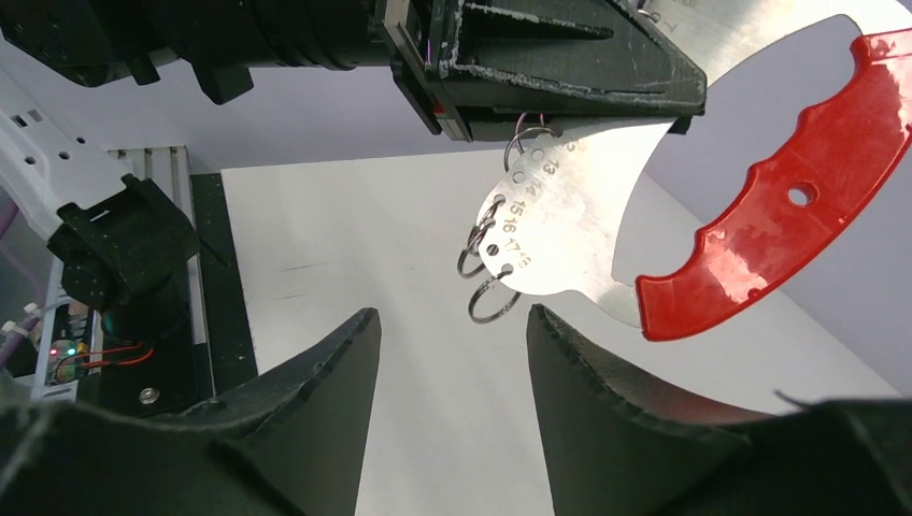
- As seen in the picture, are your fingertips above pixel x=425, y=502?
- Yes.
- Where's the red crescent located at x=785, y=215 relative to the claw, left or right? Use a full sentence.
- To grasp the red crescent located at x=785, y=215, the jaws have to slide right.
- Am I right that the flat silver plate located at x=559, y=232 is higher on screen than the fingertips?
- Yes.
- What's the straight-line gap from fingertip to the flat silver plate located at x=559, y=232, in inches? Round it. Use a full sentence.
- Measured from the fingertips, the flat silver plate located at x=559, y=232 is 2 in away.
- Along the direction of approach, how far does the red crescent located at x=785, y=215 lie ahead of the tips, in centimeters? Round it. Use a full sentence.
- The along-axis distance from the fingertips to the red crescent located at x=785, y=215 works out to 1 cm.
